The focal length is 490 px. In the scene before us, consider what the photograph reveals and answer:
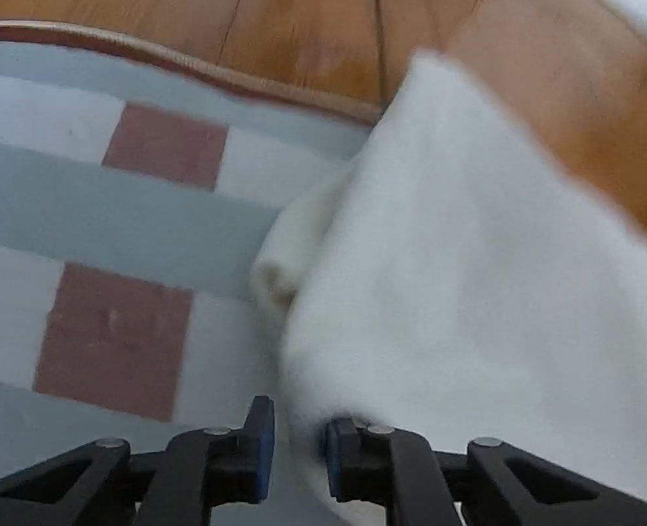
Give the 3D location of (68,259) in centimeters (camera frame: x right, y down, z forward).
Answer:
(-10.7, -0.3, 18.5)

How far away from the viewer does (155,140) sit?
0.750 ft

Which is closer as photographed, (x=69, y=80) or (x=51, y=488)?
(x=51, y=488)

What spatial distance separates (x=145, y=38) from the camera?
263 millimetres

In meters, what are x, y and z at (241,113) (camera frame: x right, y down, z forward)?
(-0.044, -0.082, 0.255)

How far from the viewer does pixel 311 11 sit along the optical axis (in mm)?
349

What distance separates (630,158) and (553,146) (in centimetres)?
19.3

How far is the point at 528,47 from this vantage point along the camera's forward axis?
20.12 inches

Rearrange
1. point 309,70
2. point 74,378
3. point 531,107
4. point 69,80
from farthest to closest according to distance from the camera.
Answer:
point 531,107, point 309,70, point 69,80, point 74,378

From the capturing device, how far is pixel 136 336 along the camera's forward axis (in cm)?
18.4

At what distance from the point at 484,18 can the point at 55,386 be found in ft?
1.804

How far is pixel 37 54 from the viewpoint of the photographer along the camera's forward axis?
0.225m

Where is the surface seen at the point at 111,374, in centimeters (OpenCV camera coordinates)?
(-8.2, 4.2, 17.2)

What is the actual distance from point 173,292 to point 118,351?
3.5cm

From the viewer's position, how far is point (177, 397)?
179 millimetres

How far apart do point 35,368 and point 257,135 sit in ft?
0.521

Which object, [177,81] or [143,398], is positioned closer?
[143,398]

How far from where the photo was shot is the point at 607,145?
485 millimetres

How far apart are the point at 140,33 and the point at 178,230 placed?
14.6 centimetres

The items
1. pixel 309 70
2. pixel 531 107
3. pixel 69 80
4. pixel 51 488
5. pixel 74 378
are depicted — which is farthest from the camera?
pixel 531 107

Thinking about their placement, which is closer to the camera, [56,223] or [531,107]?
[56,223]

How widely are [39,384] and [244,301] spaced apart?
93mm

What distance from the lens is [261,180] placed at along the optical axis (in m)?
0.236
